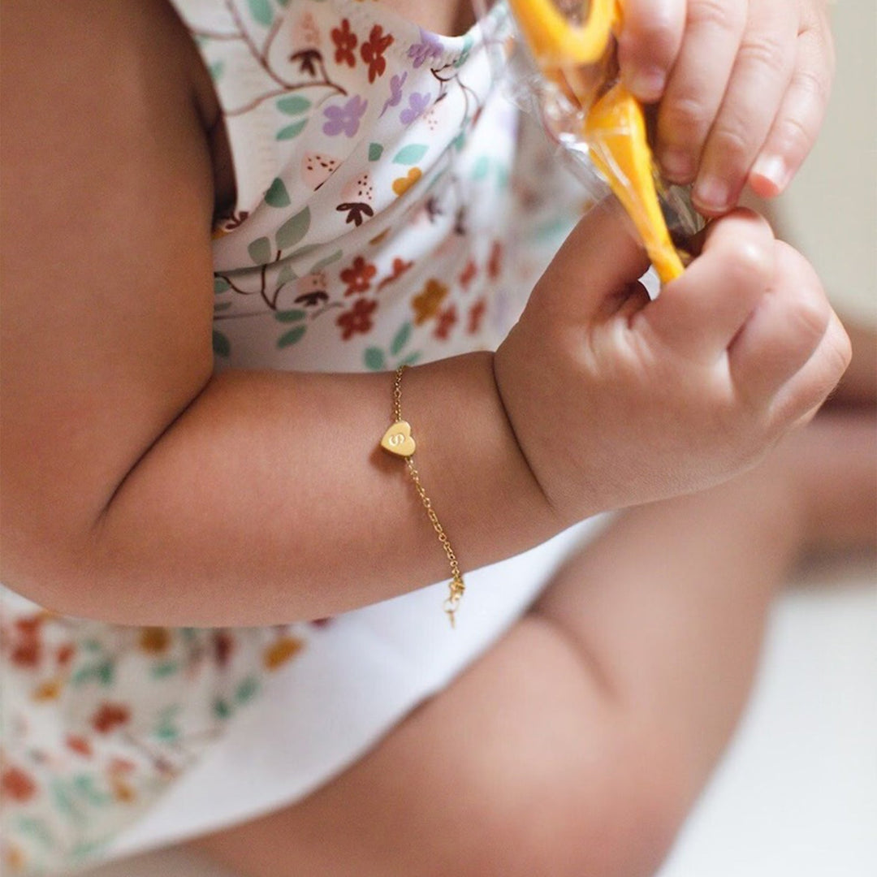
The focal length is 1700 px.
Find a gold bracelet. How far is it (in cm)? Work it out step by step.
Pixel: (407, 450)
Edges: (396, 369), (452, 625)
Size in pixels = sqrt((452 - 396)^2 + (625 - 369)^2) = 262 px
Real size ≈ 4.8 cm
Distance = focal length * real size / size in pixels = 1700 * 4.8 / 262 = 31.1 cm
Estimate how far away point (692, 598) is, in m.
0.402
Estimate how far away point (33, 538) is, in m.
0.303
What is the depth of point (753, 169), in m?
0.291
